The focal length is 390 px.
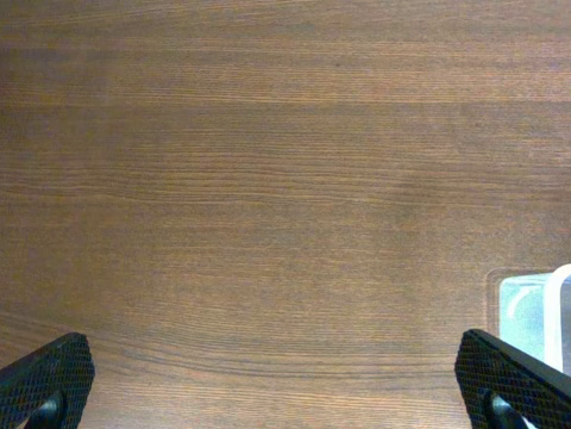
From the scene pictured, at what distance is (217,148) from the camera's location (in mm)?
399

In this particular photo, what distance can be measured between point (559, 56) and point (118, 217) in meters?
0.475

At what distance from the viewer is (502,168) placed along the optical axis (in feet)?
1.231

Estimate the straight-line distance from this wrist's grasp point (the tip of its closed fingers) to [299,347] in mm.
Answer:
283

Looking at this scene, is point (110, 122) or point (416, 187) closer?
point (416, 187)

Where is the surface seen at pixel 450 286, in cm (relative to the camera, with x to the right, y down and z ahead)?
(15.3, 6.7, 36.2)

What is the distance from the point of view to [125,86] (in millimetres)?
418

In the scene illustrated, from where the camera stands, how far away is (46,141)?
415 millimetres

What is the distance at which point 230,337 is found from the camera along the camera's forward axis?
36.8cm

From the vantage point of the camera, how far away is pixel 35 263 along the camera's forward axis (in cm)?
39.4

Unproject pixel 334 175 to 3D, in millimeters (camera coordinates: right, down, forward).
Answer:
(49, -38, 386)

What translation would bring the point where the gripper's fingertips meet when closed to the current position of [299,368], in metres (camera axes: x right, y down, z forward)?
(0.015, 0.110, 0.264)

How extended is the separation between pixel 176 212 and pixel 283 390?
0.201 meters

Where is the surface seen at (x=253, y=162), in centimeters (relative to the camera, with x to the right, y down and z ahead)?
(-3.2, -5.3, 39.4)

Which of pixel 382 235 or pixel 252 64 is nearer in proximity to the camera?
pixel 382 235

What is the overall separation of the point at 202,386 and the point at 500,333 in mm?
279

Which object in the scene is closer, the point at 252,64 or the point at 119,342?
the point at 119,342

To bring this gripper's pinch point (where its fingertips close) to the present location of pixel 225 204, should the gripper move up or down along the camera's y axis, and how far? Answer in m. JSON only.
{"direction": "up", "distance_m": 0.044}

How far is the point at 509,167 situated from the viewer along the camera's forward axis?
0.375 metres

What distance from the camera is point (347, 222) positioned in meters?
0.378

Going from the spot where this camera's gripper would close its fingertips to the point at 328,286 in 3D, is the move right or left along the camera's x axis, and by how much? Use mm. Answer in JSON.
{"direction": "right", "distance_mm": 44}

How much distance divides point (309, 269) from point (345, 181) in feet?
0.306

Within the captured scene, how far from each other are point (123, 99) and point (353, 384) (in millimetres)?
374

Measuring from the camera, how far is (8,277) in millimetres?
394

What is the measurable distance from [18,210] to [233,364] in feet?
0.923
